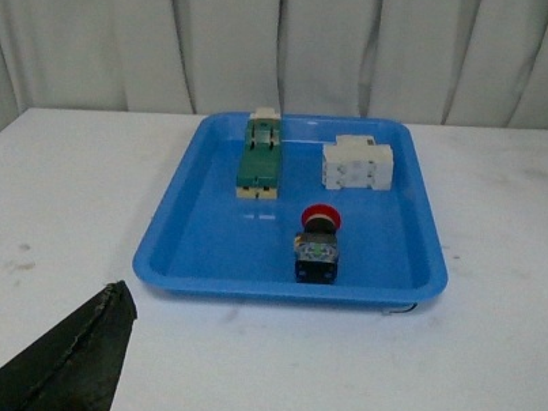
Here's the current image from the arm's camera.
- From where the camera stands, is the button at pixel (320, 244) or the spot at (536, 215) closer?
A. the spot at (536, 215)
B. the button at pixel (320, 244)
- B
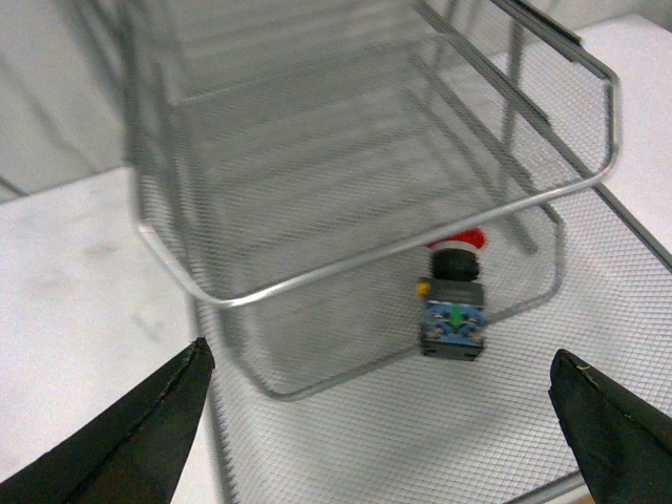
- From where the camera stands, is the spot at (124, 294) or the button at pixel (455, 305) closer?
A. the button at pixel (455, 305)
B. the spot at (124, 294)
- A
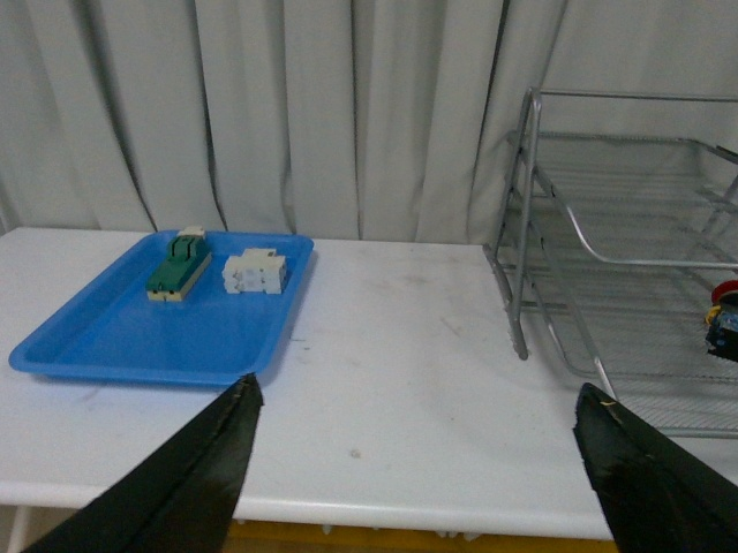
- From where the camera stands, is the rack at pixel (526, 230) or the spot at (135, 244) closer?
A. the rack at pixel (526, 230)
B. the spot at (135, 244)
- A
